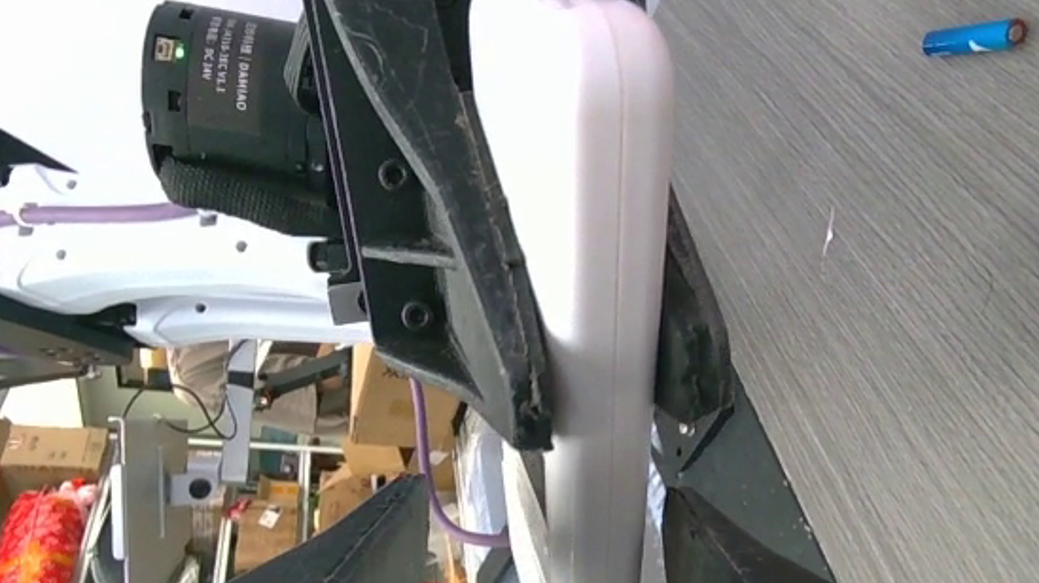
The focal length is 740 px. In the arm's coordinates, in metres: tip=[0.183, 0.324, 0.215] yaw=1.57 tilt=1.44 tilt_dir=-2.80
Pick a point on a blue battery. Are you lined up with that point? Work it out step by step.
Blue battery: at (990, 35)
Where the gripper would land, going straight down: (543, 491)
Error right in the image ≈ -0.005 m, ignoring height (the point only appears right of the landing spot because of the viewpoint)
Error up in the image ≈ 0.194 m
Image right, in the arm's axes = (cos(yaw), sin(yaw)) = (cos(1.57), sin(1.57)) = (0.001, 1.000)
Image up, in the arm's axes = (-sin(yaw), cos(yaw)) = (-1.000, 0.001)
Move = error right × image right + error up × image up = -0.005 × (0.001, 1.000) + 0.194 × (-1.000, 0.001) = (-0.194, -0.005) m
Goal = tip + move = (0.183, 0.324) + (-0.194, -0.005) = (-0.011, 0.319) m
Distance to move = √((-0.194)² + (-0.005)²) = 0.194 m
Lined up (within 0.02 m)? 0.194 ≥ 0.02, so no
